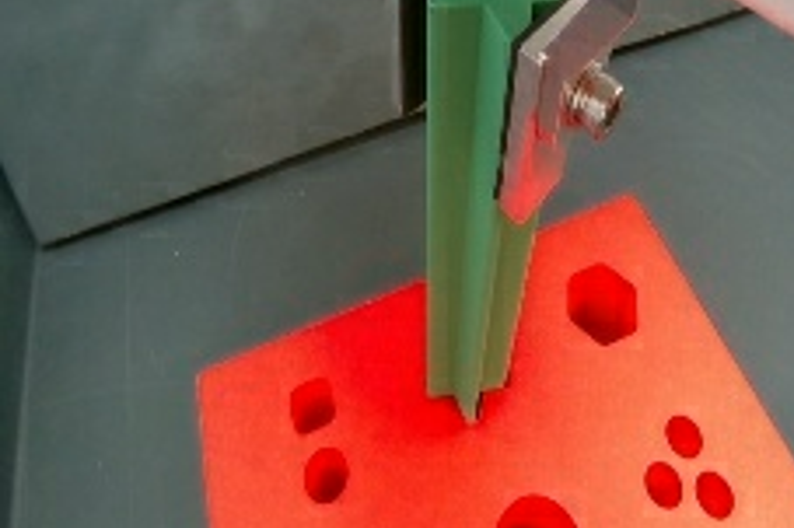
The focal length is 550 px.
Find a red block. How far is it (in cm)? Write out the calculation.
Pixel: (627, 449)
Edges: (204, 442), (781, 442)
Span in pixels = 781 - 204 = 577 px
True span ~ 24.3 cm
Depth = focal length * true span / span in pixels = 550 * 24.3 / 577 = 23.2 cm
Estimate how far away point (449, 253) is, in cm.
16.9
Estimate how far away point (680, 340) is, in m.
0.25
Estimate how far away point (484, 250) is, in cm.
15.4
